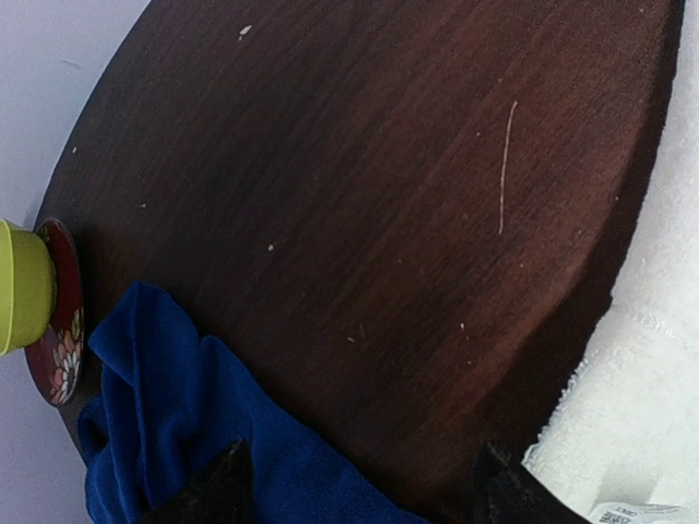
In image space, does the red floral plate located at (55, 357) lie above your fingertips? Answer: Yes.
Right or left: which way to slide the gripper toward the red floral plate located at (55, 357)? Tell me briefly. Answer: left
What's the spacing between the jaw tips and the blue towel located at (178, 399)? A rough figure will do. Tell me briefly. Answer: The gap is 11 cm.
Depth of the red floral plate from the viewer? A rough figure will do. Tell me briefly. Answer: Roughly 24 cm.
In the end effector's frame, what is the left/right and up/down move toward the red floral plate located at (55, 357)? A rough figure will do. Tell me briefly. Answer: Move 26 cm to the left and 8 cm down.
